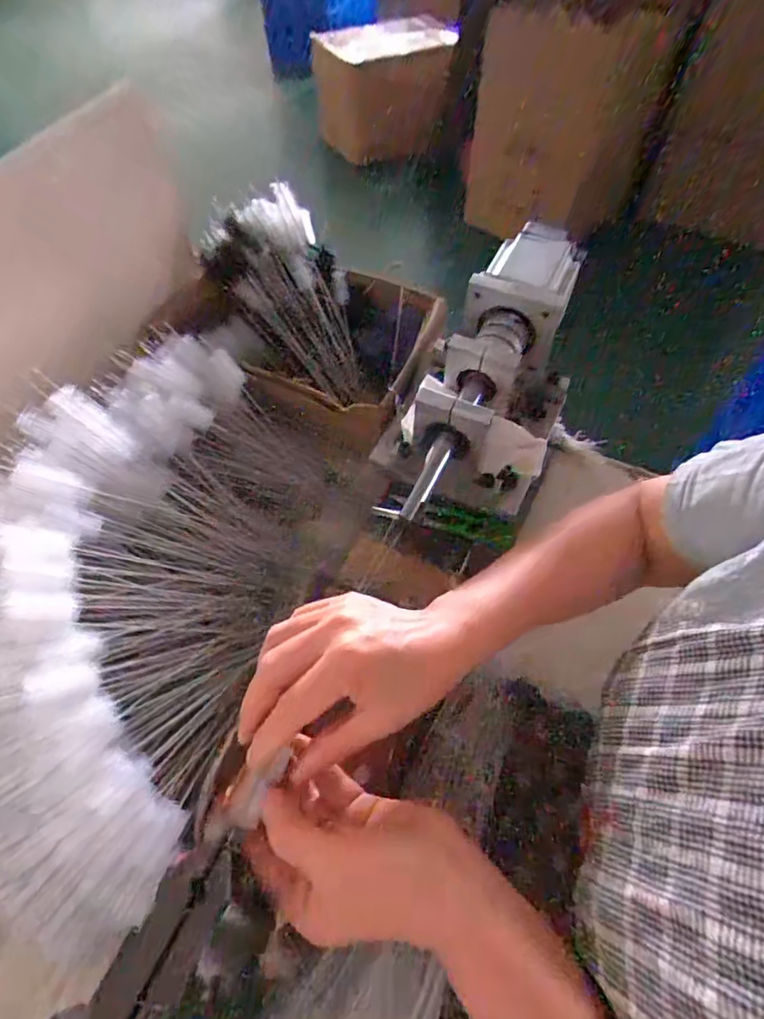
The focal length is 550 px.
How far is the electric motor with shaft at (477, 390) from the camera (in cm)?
50.5
